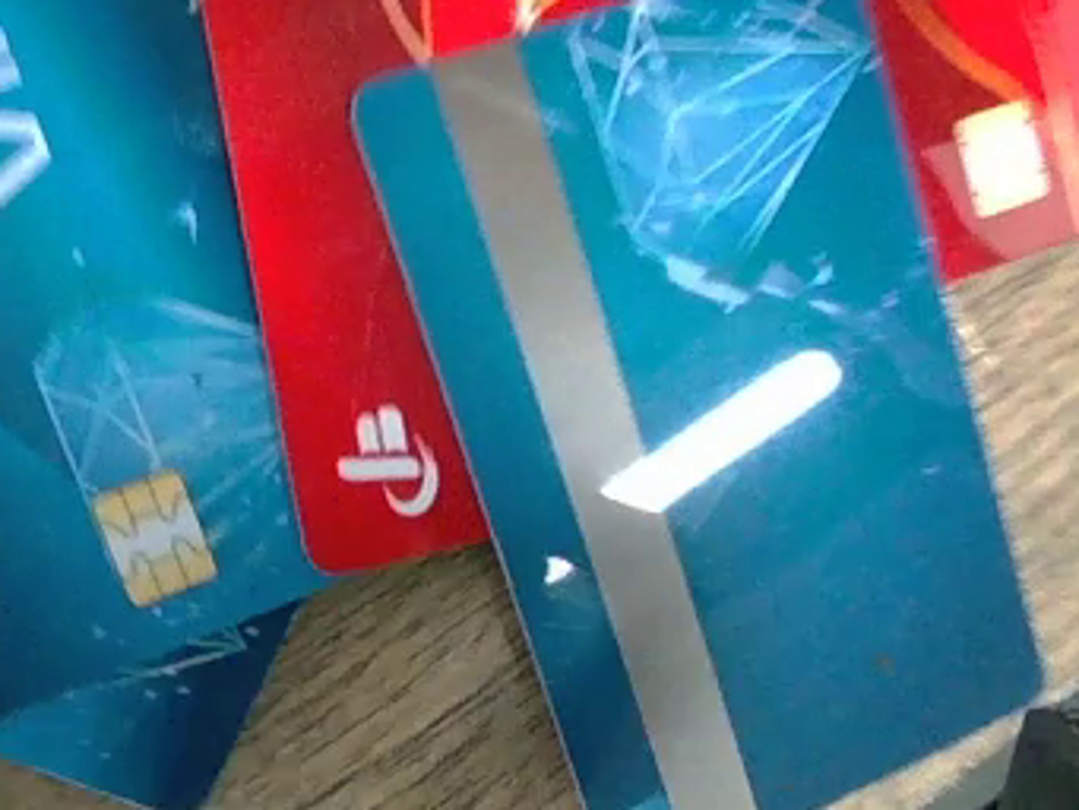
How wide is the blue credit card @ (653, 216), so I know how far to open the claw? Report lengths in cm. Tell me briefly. 5.3 cm
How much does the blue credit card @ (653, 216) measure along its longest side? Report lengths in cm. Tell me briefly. Looks like 8.6 cm.
